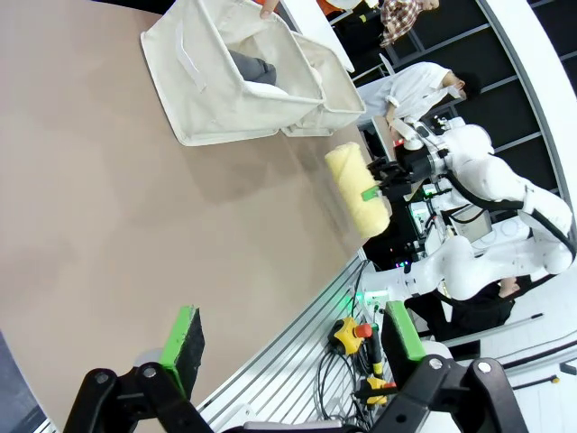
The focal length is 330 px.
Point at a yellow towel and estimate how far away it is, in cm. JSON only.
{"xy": [357, 190], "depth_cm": 69.4}
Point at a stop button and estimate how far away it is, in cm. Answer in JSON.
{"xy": [347, 334], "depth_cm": 82.6}
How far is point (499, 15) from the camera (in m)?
2.766
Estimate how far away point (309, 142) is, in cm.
79.3
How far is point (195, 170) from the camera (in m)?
0.454
